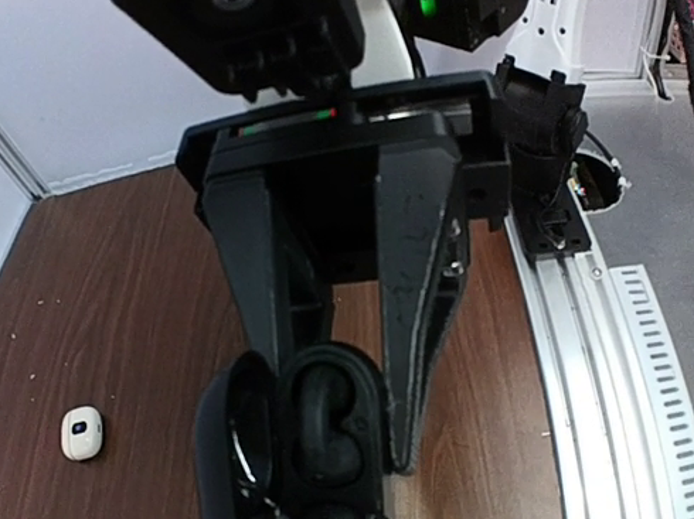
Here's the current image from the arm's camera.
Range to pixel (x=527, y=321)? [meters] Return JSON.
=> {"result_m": 0.398}
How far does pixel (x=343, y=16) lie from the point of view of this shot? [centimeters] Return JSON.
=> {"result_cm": 8.0}
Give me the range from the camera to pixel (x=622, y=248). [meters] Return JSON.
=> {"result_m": 0.421}
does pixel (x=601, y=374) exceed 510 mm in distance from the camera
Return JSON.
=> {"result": false}
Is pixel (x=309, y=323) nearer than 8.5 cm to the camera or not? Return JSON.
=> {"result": false}
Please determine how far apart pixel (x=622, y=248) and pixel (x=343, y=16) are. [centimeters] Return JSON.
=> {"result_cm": 43.9}
